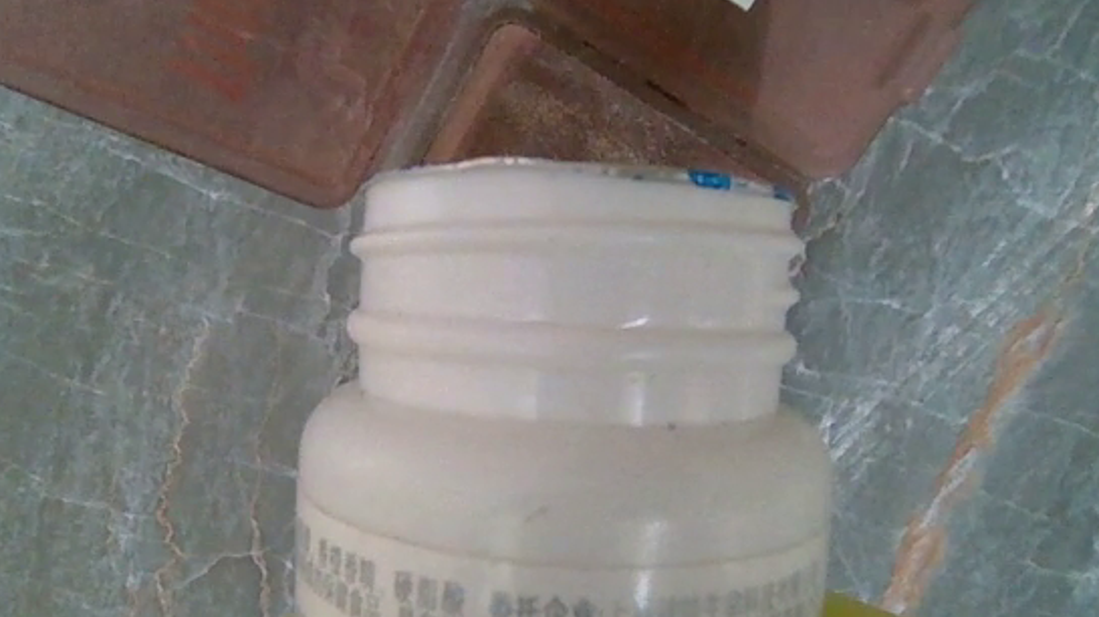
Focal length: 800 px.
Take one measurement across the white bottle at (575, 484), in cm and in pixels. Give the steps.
Physical size ≈ 4.3 cm
Opposite edges: (297, 484), (829, 484)
Apparent size = 829 - 297 = 532 px
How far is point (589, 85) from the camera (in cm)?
7.9
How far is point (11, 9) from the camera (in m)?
0.064
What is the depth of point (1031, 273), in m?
0.100
